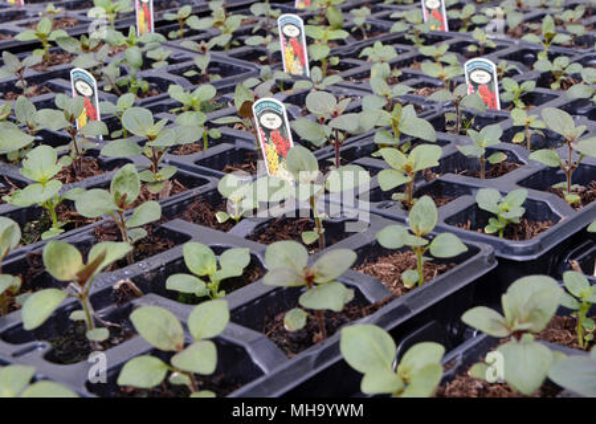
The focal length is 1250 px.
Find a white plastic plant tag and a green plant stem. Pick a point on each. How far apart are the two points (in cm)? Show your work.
White plastic plant tag: pixel (273, 134), depth ≈ 81.9 cm
Green plant stem: pixel (317, 221), depth ≈ 73.5 cm
Gap across the image ≈ 6.3 cm
Depth gap = 81.9 − 73.5 = 8.4 cm
Total distance = √(gap across the image² + depth gap²) = √(6.3² + 8.4²) = 10.5 cm
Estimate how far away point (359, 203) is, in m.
0.778
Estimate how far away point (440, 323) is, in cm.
68.4
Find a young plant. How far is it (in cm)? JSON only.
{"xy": [521, 331], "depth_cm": 60.1}
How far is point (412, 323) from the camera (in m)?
0.664
